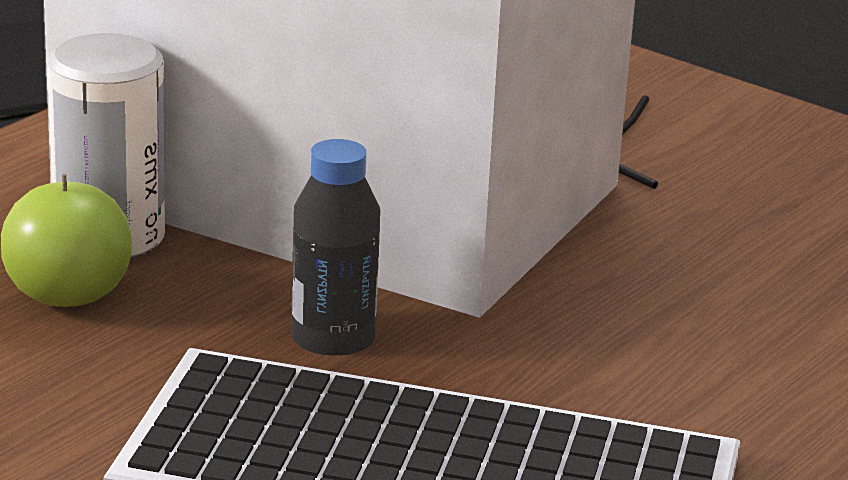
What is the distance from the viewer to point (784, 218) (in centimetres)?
142.5

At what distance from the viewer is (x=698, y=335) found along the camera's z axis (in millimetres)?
1291

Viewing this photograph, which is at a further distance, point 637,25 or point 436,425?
point 637,25

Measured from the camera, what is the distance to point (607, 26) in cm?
136.3

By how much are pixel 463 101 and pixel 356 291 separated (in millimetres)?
120

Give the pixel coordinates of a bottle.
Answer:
[335,253]

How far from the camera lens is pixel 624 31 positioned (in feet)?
4.57

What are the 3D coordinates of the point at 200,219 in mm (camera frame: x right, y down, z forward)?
(-135, -12, 1367)

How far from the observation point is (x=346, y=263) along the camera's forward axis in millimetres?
1227

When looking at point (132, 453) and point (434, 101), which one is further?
point (434, 101)

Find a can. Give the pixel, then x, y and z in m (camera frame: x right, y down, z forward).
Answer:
(112, 126), at (-0.178, -0.065, 1.290)

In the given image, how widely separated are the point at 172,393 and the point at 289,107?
20.2 centimetres

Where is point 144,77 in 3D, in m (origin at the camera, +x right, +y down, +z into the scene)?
(-0.159, -0.093, 1.287)

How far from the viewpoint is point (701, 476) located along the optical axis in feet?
3.73

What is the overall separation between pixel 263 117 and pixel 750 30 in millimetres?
623

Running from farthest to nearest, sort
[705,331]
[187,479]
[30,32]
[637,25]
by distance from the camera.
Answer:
[30,32]
[637,25]
[705,331]
[187,479]

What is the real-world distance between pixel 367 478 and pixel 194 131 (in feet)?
1.01

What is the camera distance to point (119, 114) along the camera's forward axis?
1.29 m

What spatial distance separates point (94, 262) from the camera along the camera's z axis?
1.25 metres
